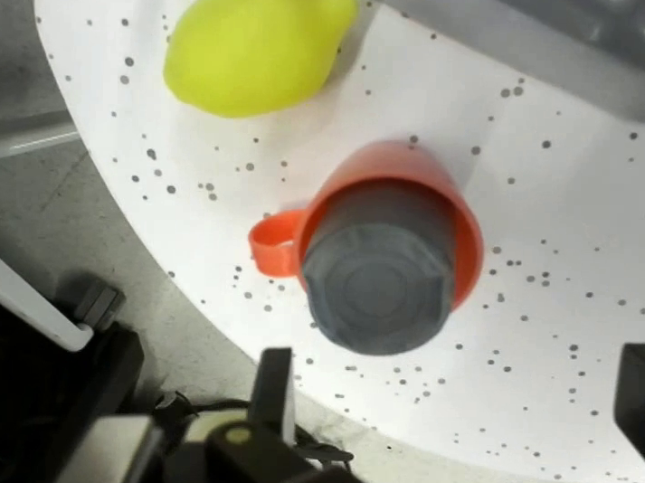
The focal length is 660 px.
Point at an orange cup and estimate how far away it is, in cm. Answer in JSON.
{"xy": [391, 160], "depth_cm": 19.3}
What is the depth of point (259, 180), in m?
0.236
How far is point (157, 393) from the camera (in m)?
1.024
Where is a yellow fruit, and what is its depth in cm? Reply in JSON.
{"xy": [259, 33], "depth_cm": 17.7}
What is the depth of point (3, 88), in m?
0.811
